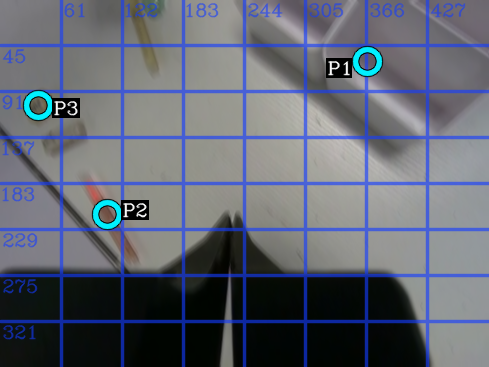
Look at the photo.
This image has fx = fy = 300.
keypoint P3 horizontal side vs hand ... left
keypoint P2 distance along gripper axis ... 10.3 centimetres
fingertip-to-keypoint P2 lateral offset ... left: 14.6 centimetres
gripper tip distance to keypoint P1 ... 19.9 centimetres
